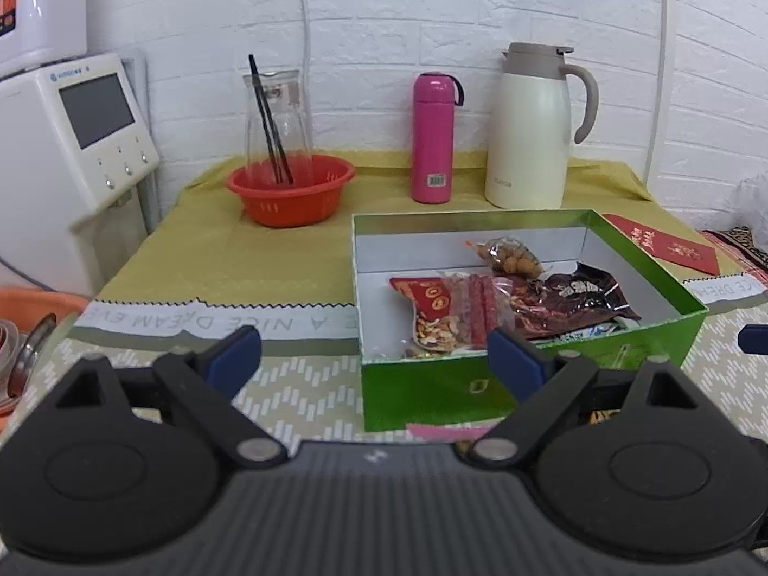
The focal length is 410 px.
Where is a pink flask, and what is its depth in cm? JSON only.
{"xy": [434, 101], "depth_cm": 57.0}
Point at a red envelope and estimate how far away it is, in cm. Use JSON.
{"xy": [678, 250], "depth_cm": 47.4}
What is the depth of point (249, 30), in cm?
57.5
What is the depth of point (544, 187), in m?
0.583
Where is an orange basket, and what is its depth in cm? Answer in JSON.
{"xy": [307, 204], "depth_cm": 52.4}
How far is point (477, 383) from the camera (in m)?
0.237
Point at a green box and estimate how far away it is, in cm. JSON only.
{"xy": [437, 390], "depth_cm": 23.7}
